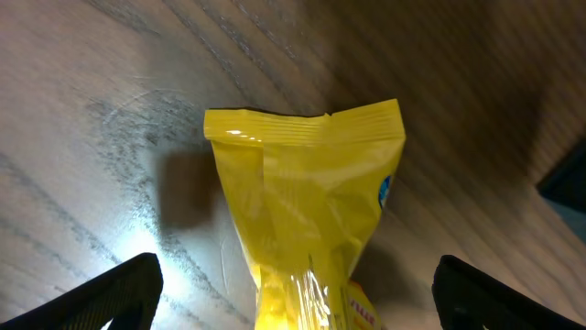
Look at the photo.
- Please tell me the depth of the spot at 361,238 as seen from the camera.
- The camera is 4 inches from the spot at 361,238.
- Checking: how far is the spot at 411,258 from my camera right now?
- 5 inches.
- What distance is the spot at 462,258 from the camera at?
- 5 inches or so.
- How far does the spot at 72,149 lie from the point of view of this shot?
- Close to 4 inches.
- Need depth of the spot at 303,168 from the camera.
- The spot at 303,168 sits about 4 inches away.
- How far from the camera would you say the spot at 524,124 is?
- The depth is 5 inches.
